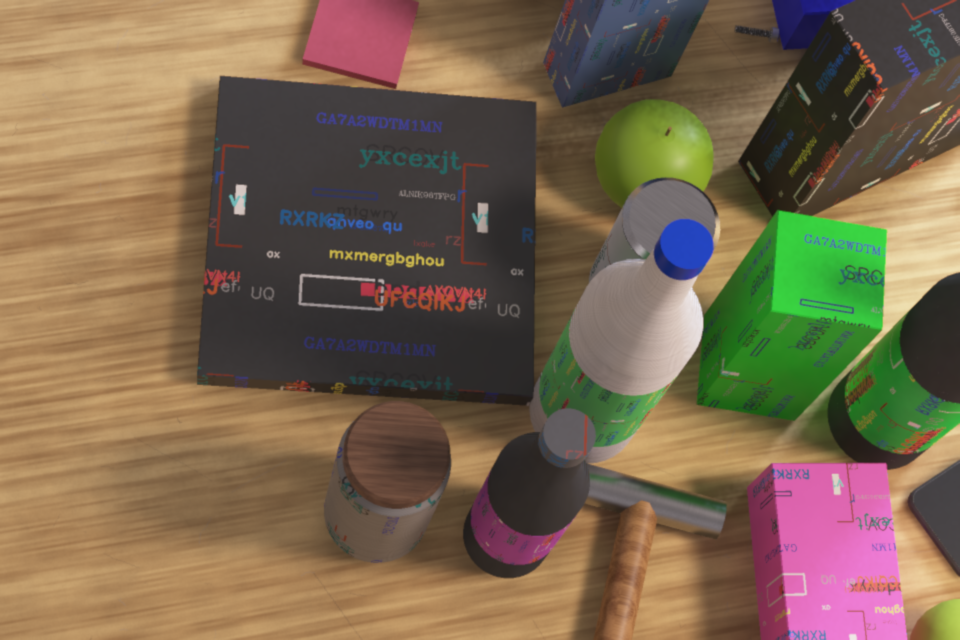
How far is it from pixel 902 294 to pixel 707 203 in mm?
215

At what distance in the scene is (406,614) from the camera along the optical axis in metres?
1.275

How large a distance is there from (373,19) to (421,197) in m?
0.151

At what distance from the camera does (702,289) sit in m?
1.388

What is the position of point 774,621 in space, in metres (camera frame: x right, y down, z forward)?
(0.194, 0.198, 1.272)

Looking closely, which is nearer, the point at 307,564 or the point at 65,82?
the point at 307,564

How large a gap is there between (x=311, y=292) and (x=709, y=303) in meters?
0.286

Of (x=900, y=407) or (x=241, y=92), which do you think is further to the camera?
(x=241, y=92)

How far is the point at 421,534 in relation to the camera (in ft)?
4.133

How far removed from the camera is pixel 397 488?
115.2 cm

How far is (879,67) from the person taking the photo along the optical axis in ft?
3.972

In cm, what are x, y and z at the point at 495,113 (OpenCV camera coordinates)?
(1.1, -14.8, 139.0)

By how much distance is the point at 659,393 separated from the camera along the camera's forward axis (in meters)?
1.206

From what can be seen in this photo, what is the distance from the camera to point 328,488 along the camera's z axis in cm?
124.8

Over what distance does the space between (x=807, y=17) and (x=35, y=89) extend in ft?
1.839

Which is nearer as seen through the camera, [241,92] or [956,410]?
[956,410]

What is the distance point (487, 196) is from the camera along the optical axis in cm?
136.6
